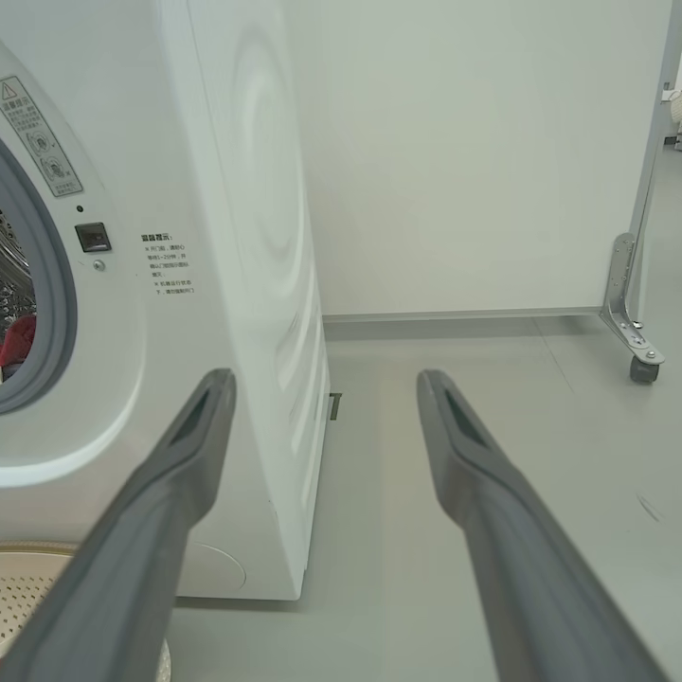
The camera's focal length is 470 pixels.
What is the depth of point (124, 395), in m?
0.402
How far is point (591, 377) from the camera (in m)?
0.855
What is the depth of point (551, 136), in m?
0.771
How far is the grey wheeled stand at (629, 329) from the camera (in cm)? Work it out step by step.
Actual size: about 24.7 cm
Edges: (612, 252), (642, 382)
Size in pixels = sqrt((642 - 612)^2 + (382 - 252)^2) = 133 px
Distance from the camera = focal length * actual size / size in pixels = 470 * 24.7 / 133 = 87.3 cm
